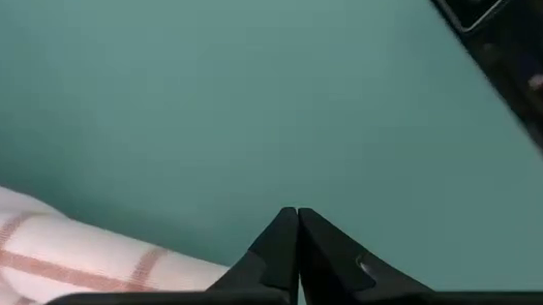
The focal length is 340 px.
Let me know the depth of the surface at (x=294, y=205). 19.5 cm
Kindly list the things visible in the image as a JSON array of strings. ["green surface", "white cloth with pinkish-brown stripes", "black gripper fingers", "black object at the upper right"]
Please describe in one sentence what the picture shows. The picture shows a plain green surface with a striped white cloth at the lower left, a black object at the upper right corner, and dark gripper fingers at the bottom edge.
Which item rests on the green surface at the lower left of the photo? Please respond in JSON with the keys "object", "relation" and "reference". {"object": "white cloth with pinkish-brown stripes", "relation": "on", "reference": "green surface"}
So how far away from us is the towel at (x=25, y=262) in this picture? 13.9 cm
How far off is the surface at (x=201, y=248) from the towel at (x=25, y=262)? 8.4 cm
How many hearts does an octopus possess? An octopus possesses three hearts.
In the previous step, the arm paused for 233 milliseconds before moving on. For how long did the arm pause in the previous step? The arm paused for 233 milliseconds.
